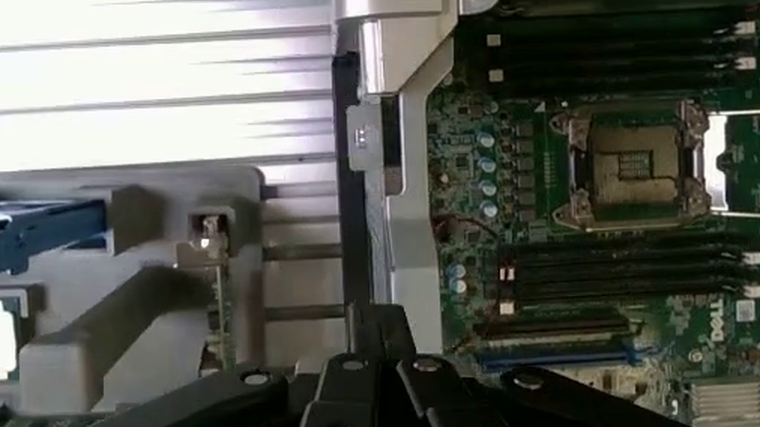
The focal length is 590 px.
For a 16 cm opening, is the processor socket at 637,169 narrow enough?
yes
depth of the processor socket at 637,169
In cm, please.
approximately 35.5 cm
